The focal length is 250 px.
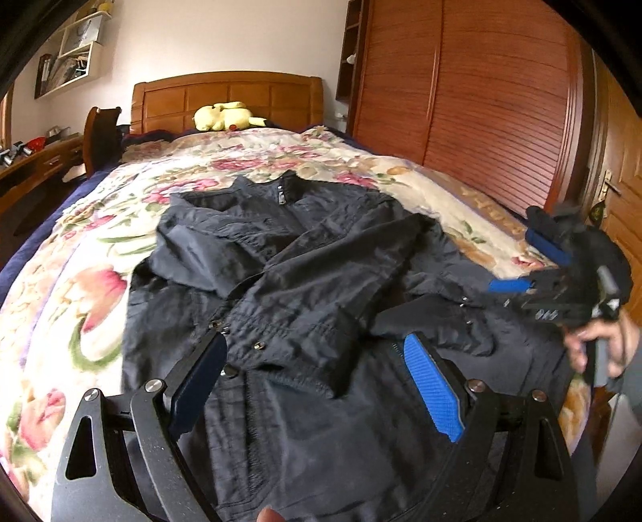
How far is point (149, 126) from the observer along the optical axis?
1114mm

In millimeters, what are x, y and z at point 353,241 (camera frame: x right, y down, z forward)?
(49, -36, 314)

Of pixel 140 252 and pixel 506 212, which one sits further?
pixel 506 212

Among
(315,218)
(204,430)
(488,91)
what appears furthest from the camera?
(488,91)

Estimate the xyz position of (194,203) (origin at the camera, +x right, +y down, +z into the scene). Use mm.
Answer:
(-224, -122, 406)

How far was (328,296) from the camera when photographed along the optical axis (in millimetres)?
244

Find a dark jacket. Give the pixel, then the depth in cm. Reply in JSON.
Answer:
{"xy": [281, 257], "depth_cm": 29.9}

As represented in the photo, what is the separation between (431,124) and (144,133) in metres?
1.648

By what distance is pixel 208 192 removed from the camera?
1.478 feet

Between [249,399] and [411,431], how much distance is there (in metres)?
0.123

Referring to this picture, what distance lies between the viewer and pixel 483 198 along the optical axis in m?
0.603

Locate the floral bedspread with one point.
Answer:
(100, 225)

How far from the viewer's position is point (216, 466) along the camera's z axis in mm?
108

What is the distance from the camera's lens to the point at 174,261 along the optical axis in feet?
0.903

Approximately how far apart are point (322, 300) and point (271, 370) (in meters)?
0.086

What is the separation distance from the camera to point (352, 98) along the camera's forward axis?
4.348ft

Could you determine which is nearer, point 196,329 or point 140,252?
point 196,329

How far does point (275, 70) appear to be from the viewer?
1.330 metres

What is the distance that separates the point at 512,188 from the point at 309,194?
71.9 cm
